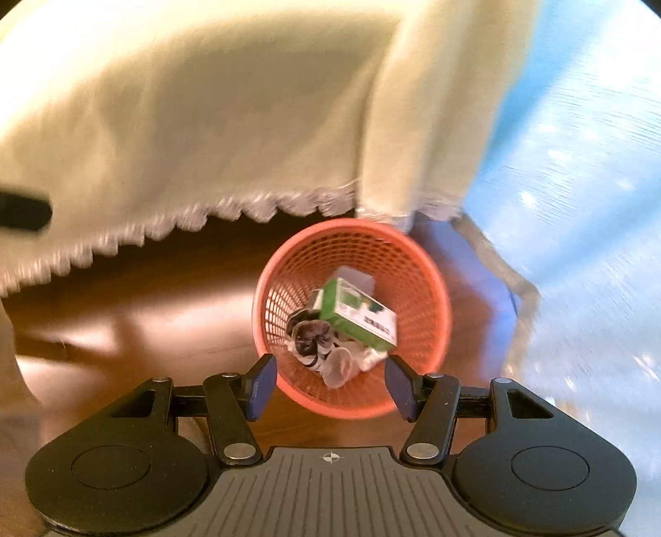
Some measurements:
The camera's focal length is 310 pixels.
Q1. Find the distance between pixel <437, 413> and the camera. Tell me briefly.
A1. The camera sees pixel <437, 413> at a depth of 69 millimeters.

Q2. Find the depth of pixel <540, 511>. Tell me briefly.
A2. The distance between the lens and pixel <540, 511> is 31 millimeters.

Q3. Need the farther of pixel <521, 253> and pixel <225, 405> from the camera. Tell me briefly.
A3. Between pixel <225, 405> and pixel <521, 253>, the one that lies farther from the camera is pixel <521, 253>.

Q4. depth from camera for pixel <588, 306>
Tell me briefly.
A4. From the lens, pixel <588, 306> is about 241 millimeters away.

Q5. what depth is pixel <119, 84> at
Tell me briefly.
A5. Pixel <119, 84> sits 171 millimeters from the camera.

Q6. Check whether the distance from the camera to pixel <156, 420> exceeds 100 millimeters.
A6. no

